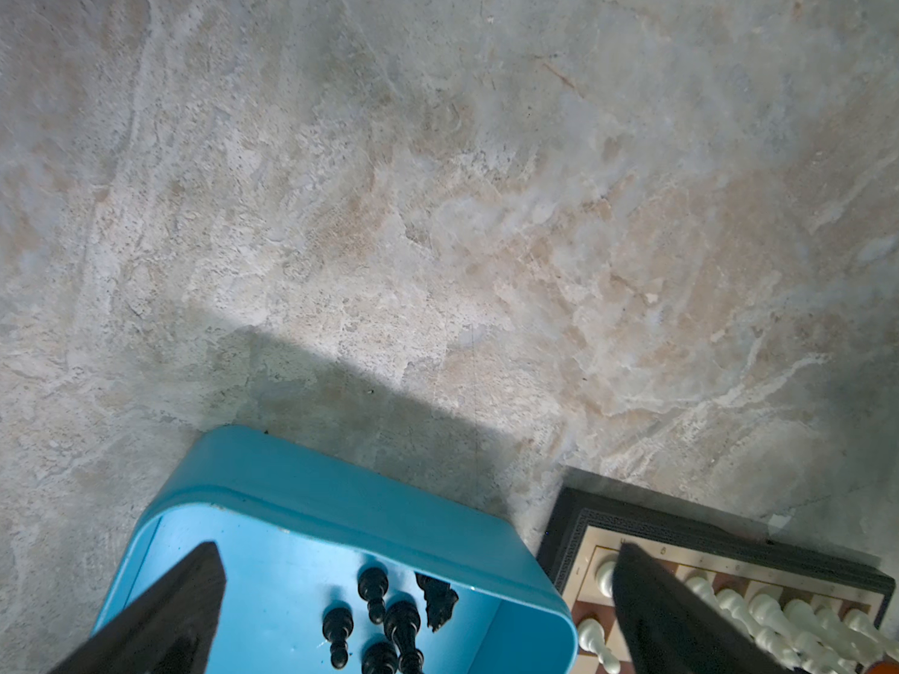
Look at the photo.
Q1. If one arm comes in from the left edge of the photo and another from the right, which arm is farther from the blue tray at (302,518), left or right?
A1. right

Q2. To put a marker next to the black pawn at (371,583) on the side nearest the white pawn at (592,636), should it go on the left or right of the black pawn at (371,583) in the photo?
A2. right

Q3. Would turning the camera to the left make the white pawn at (592,636) drift toward the edge of the frame?
A3. yes

Q4. If this photo were flipped vertically, which side would the blue tray at (302,518) be on, left or right?
A4. left

